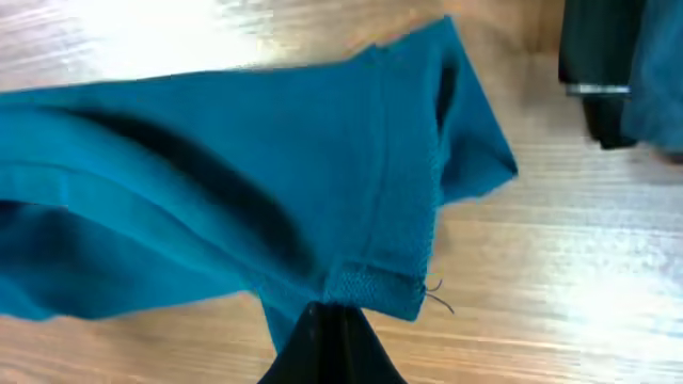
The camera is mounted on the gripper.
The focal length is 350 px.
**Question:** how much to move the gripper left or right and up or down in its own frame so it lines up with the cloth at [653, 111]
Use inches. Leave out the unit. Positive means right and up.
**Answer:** 4.5, 1.8

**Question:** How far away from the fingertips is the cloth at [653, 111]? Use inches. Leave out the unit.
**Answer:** 5.3

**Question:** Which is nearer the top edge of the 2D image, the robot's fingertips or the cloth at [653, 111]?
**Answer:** the cloth at [653, 111]

